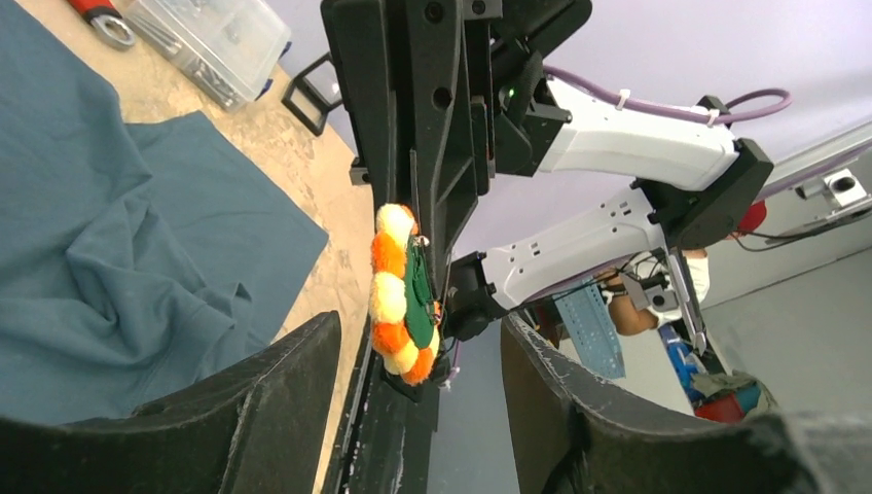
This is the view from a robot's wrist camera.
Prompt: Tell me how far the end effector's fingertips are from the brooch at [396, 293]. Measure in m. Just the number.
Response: 0.014

